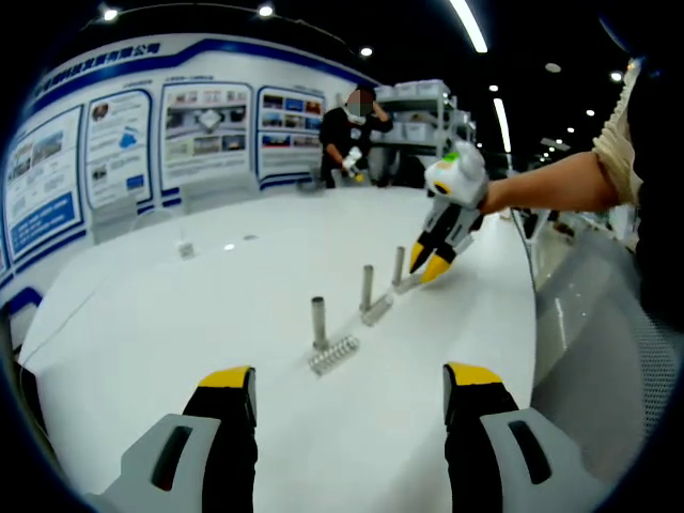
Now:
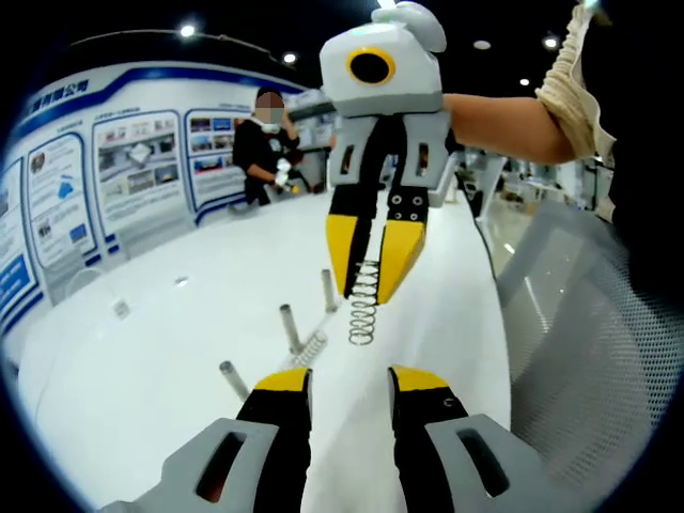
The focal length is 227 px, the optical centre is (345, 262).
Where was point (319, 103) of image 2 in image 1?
[391, 100]
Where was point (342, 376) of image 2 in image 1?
[403, 336]
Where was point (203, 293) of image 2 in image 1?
[275, 252]
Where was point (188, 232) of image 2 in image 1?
[255, 199]
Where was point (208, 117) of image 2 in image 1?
[282, 95]
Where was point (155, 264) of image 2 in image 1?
[220, 221]
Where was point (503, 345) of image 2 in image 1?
[531, 343]
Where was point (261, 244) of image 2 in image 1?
[330, 222]
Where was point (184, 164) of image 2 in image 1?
[252, 136]
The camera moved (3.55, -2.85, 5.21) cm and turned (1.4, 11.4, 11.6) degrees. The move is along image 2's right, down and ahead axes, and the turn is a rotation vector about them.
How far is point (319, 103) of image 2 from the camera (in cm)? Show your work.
Match in image 1: (391, 100)
Lens distortion: too large to triangulate
Depth ≈ 217.5 cm
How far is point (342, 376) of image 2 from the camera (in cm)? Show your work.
Match in image 1: (403, 336)
Lens distortion: too large to triangulate
Depth ≈ 19.6 cm
